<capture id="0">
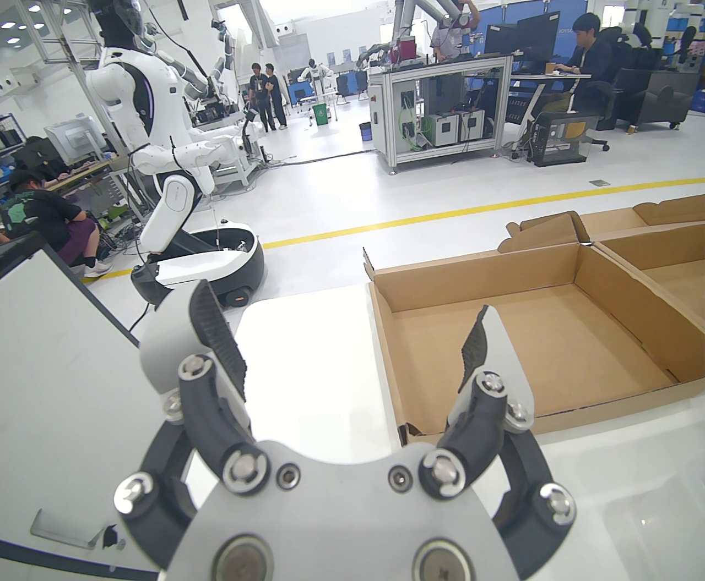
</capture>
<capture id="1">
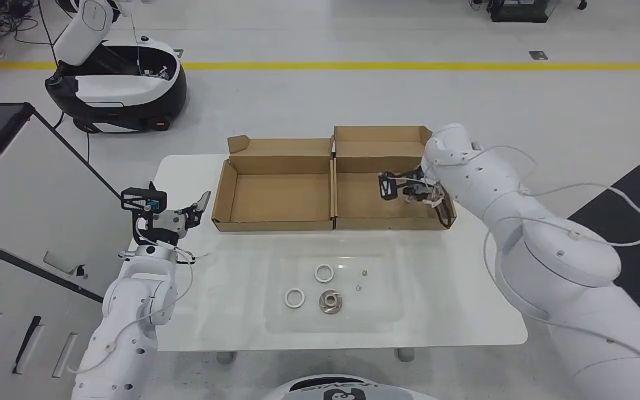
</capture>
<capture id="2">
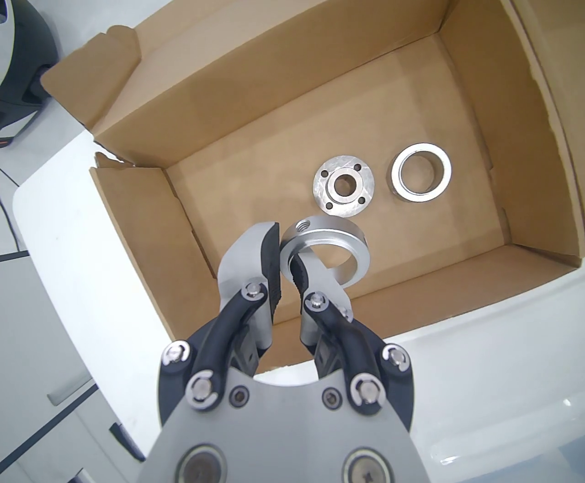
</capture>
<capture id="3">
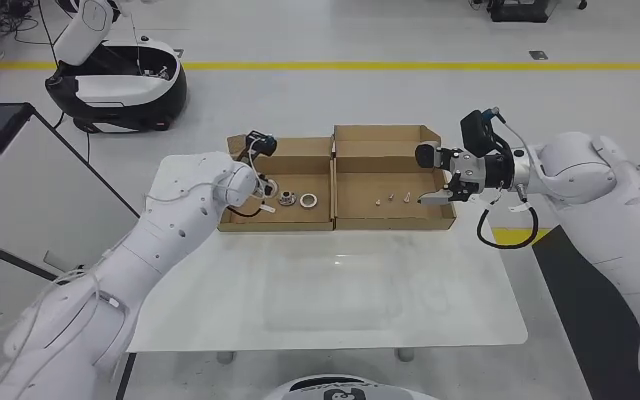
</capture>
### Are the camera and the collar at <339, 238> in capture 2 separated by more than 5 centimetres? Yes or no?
yes

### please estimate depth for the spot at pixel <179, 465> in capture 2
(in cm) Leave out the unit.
4.5

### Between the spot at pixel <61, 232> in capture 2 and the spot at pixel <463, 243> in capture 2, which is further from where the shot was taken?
spot at pixel <61, 232> in capture 2

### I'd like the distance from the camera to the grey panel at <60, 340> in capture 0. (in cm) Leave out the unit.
39.4

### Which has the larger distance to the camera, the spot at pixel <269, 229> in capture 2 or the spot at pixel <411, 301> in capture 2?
spot at pixel <411, 301> in capture 2

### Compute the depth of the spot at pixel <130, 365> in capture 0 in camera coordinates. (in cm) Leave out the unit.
51.5

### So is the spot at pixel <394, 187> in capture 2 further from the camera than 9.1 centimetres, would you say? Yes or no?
yes

